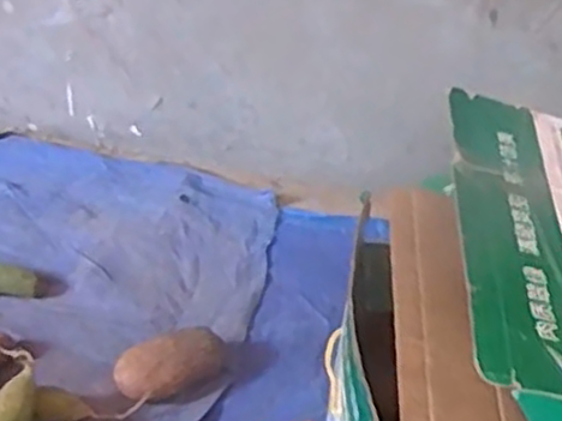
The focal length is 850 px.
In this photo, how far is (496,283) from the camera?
2.080 feet

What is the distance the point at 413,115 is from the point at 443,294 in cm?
67.7

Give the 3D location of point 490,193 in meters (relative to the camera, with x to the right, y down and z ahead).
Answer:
(0.174, -0.014, 0.713)

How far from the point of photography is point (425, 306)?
2.487 feet

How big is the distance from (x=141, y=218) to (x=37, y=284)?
0.22 meters

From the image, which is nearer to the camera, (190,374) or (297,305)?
(190,374)

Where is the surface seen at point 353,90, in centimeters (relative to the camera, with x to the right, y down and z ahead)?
(11.8, -19.6, 139.5)

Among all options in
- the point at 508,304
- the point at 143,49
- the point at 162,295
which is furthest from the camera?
the point at 143,49

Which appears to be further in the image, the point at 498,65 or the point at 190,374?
the point at 498,65

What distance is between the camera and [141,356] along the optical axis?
3.552 feet

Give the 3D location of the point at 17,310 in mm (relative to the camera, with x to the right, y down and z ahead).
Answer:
(-373, 141, 1181)

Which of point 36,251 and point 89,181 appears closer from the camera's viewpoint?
point 36,251

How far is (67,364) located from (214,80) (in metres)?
0.55

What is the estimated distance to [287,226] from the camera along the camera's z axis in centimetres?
139.6

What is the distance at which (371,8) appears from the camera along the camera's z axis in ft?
4.30

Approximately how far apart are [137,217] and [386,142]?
1.423 ft

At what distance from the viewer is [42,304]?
1.20 meters

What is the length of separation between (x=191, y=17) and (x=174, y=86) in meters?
0.13

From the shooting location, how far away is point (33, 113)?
1.48 m

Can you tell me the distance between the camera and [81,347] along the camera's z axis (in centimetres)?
116.6

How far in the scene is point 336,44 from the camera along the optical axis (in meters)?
1.35

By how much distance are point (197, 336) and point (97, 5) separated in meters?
0.59

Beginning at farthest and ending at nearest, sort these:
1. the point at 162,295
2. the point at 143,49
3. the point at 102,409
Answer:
the point at 143,49
the point at 162,295
the point at 102,409
